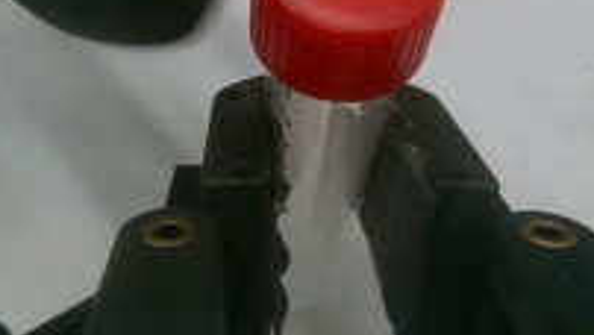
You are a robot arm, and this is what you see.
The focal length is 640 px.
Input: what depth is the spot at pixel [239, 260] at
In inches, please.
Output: About 3.0 in.
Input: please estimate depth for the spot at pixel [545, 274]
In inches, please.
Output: About 2.6 in.
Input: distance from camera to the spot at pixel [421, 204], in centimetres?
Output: About 7.6 cm.
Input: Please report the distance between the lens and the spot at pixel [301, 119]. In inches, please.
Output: About 2.8 in.
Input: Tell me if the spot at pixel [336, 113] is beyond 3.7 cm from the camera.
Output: Yes.
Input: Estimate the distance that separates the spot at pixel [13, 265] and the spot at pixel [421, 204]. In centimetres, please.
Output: About 18.2 cm.
